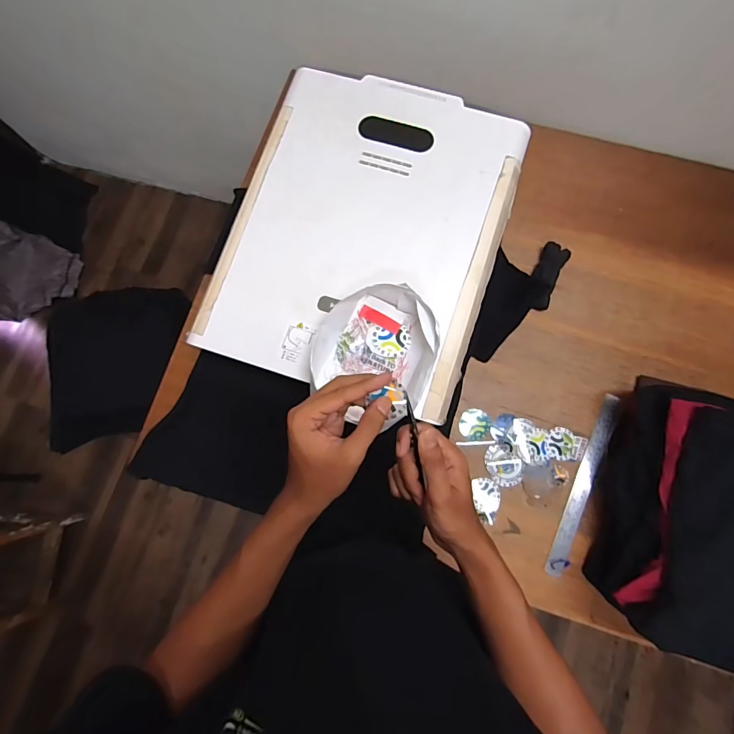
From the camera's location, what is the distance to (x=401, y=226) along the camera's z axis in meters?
0.630

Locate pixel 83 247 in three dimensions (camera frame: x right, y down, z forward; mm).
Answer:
(-1191, -503, 1712)

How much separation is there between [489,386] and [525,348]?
0.095 m

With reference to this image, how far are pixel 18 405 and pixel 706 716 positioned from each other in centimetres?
264.8

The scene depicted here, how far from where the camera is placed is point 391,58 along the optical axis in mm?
1049

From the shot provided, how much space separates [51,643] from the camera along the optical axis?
141.3 centimetres

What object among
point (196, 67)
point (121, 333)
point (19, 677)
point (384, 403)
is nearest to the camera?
point (384, 403)

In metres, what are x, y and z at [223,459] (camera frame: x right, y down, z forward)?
(-0.241, 0.155, 0.681)

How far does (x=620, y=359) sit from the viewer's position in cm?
74.0

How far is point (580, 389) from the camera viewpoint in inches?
28.88

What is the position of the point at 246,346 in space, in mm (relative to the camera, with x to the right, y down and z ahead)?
(-179, -30, 608)

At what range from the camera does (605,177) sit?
823 mm

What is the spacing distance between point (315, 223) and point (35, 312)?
5.285 feet

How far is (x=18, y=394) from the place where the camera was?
157.6 centimetres

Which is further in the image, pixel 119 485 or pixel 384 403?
pixel 119 485

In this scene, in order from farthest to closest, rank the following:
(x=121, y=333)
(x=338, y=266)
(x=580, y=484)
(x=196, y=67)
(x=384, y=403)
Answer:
(x=196, y=67)
(x=121, y=333)
(x=580, y=484)
(x=338, y=266)
(x=384, y=403)

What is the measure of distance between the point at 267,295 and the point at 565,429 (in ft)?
1.837

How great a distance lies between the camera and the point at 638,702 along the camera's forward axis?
1.331 meters

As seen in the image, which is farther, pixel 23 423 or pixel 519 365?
pixel 23 423

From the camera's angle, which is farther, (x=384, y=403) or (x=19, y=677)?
(x=19, y=677)

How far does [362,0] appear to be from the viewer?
3.188ft

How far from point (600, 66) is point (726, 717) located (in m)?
1.930

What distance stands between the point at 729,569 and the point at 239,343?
0.768 meters
